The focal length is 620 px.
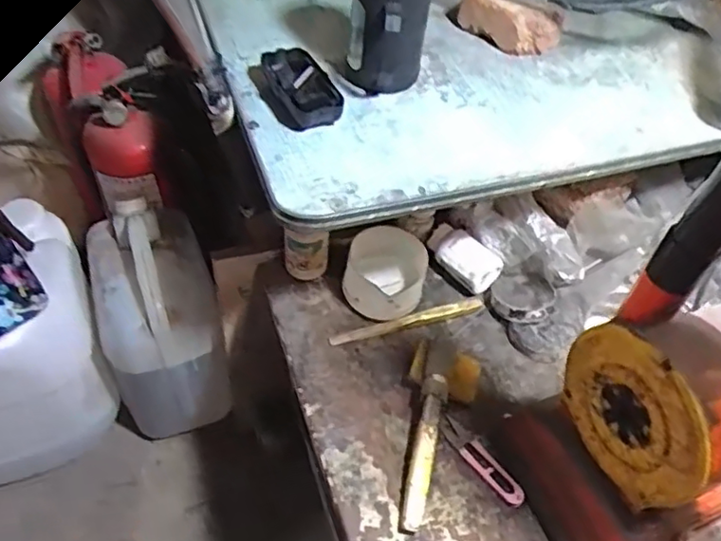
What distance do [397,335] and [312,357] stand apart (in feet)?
0.311

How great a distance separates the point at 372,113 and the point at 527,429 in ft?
1.108

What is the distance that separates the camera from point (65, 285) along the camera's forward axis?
78.8 cm

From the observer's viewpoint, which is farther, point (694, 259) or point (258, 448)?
point (258, 448)

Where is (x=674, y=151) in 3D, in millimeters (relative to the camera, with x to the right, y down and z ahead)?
(310, -118, 614)

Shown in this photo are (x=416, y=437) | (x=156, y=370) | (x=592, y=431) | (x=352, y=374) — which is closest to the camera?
(x=592, y=431)

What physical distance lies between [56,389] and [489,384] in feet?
1.672

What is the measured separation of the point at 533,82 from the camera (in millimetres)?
675

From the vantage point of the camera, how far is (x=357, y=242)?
2.259ft

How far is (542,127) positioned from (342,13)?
30.4 cm

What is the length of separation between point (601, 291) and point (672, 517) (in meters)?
0.260

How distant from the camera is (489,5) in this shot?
0.696 m

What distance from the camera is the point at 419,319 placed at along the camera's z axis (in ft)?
2.248

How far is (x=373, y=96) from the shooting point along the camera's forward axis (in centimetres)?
62.5

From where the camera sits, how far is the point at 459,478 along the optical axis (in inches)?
22.79

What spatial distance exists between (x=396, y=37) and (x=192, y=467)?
27.51 inches

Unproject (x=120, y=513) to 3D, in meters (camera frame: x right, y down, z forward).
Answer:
(-0.348, 0.353, 0.900)

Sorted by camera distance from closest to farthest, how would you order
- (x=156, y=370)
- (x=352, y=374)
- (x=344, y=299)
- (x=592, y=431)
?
(x=592, y=431), (x=352, y=374), (x=344, y=299), (x=156, y=370)

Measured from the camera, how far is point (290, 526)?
902mm

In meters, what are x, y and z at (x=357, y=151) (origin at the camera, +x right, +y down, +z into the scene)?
(-0.003, -0.109, 0.570)

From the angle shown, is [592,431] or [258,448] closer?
[592,431]

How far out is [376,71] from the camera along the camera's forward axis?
2.004ft

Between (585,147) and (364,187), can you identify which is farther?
(585,147)
